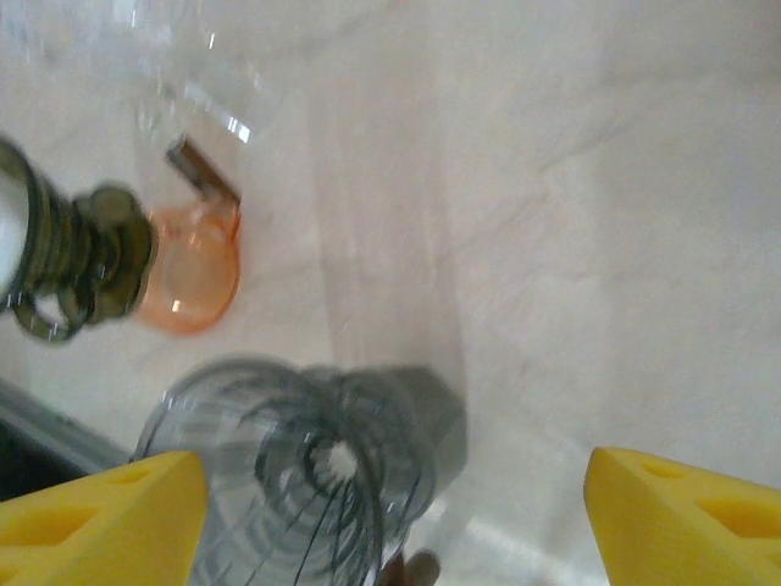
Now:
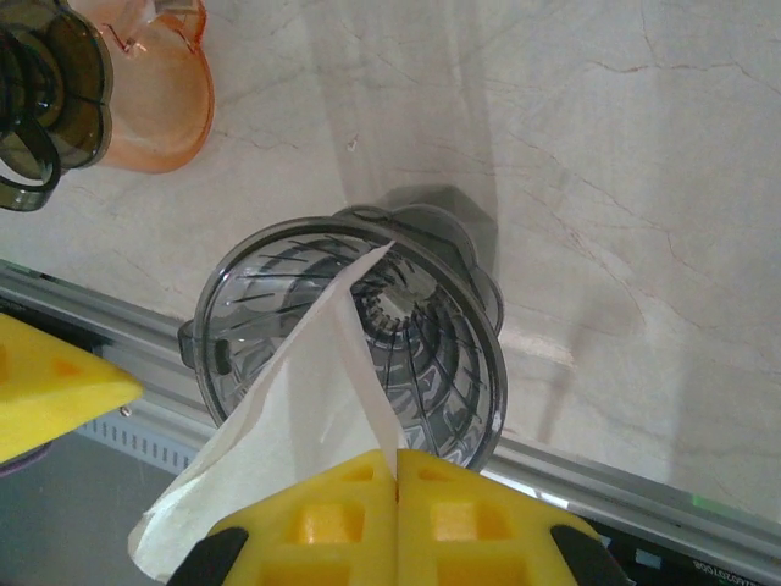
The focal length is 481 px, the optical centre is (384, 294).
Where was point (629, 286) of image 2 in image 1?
hidden
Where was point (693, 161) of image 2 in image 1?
[642, 358]
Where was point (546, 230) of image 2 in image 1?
[511, 414]
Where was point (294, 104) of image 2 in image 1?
[302, 289]
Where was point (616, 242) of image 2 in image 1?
[580, 431]
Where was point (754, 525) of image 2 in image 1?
out of view
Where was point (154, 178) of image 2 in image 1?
[180, 342]
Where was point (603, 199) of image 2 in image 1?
[563, 388]
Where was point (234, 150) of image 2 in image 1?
[248, 323]
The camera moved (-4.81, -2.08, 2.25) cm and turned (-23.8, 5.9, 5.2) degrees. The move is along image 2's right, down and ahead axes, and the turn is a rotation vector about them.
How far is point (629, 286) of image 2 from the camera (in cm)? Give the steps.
Same point in image 1: hidden, so can't triangulate
Depth by eye ~ 28.3 cm
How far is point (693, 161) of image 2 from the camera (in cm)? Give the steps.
Same point in image 1: (642, 358)
Lens distortion: small
Corrected for the turn = (642, 358) rotated by (23.8, -5.9, -5.2) degrees = (585, 134)
Parallax in x = 585 - 693 = -108 px
Pixels from centre = 585 - 384 = 201 px
Depth = (focal length * move right - pixels from centre * move ahead) / parallax = (481 * (-4.81) - 201 * 2.25) / (-108) = (-2313.61 - 452.25) / (-108) = -2765.86 / (-108) = 25.6 cm
